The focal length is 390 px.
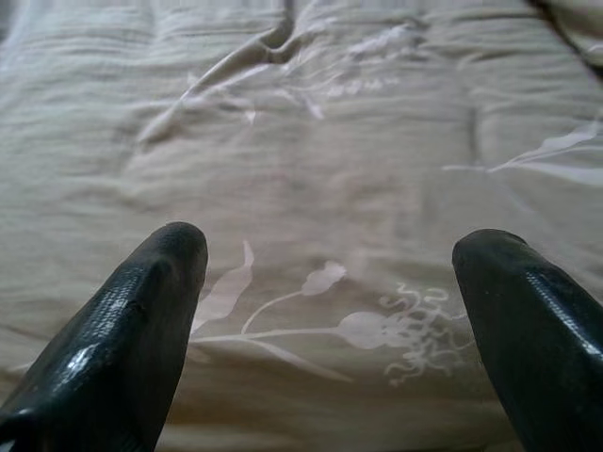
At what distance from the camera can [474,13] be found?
34.0 cm

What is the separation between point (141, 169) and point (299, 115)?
11.9 cm

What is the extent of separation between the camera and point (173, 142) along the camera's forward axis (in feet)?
0.891

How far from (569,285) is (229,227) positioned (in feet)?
0.630

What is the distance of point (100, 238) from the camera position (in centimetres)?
23.2

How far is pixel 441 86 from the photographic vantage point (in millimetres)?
296

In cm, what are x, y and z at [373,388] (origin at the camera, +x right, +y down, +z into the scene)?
(3.6, 8.6, 19.9)

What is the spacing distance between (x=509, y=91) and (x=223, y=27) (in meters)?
0.247

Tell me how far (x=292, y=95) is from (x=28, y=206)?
198 mm

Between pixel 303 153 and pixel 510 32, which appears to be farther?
pixel 510 32

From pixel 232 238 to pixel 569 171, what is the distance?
0.221 meters

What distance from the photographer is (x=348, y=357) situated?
19.8 centimetres

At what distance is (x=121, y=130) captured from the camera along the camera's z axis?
27.9 centimetres

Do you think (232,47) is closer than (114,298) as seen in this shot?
No

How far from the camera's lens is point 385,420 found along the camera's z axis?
0.203 meters

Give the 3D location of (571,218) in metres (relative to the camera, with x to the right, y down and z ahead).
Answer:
(0.162, -0.004, 0.229)

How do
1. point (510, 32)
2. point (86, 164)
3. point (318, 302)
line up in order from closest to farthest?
1. point (318, 302)
2. point (86, 164)
3. point (510, 32)

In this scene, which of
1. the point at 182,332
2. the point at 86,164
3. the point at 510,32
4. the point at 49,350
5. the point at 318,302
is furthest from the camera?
the point at 510,32

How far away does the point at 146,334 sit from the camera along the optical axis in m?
0.063

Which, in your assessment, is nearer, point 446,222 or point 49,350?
point 49,350

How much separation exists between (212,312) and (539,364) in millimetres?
170

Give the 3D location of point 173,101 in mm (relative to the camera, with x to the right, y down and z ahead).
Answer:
(-101, -96, 294)

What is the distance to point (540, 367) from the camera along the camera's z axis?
6.6cm
